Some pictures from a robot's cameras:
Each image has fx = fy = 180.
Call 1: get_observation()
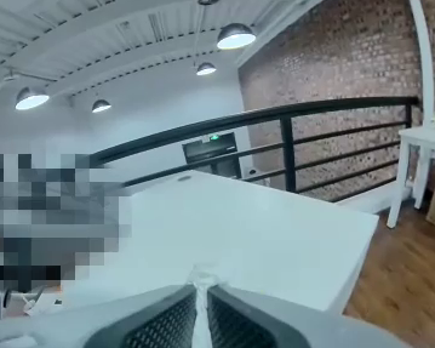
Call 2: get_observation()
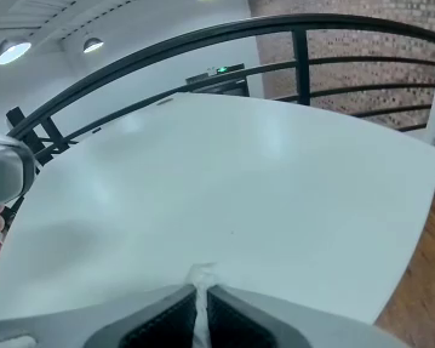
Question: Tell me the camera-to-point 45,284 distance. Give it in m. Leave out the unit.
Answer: 0.13

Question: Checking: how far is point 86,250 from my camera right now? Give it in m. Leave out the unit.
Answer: 0.16

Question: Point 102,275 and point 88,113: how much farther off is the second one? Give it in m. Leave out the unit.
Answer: 4.53

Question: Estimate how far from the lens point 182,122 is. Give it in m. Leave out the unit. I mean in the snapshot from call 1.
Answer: 5.56

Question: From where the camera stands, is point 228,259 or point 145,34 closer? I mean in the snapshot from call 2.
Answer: point 228,259

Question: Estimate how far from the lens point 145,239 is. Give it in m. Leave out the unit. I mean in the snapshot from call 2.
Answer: 0.15

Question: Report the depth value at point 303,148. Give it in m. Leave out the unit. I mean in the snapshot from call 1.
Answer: 3.61

